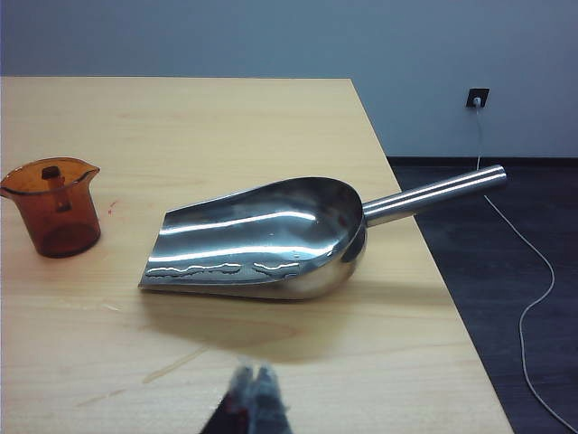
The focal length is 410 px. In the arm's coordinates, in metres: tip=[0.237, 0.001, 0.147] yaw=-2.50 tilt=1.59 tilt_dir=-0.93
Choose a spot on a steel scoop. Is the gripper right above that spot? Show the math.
Steel scoop: pixel (261, 236)
Where the gripper would land: below the image
Gap right in the image: about -0.020 m
Gap up in the image: about 0.209 m
Image right, in the arm's axes = (cos(yaw), sin(yaw)) = (cos(-2.50), sin(-2.50)) = (-0.801, -0.598)
Image up, in the arm's axes = (-sin(yaw), cos(yaw)) = (0.598, -0.801)
Move = gap right * image right + gap up * image up = -0.020 * (-0.801, -0.598) + 0.209 * (0.598, -0.801) = (0.141, -0.155) m
Target = tip + move = (0.237, 0.001) + (0.141, -0.155) = (0.378, -0.154) m
Distance to move = sqrt(0.141^2 + (-0.155)^2) = 0.210 m
Lined up (within 0.02 m)? 0.210 >= 0.02, so no
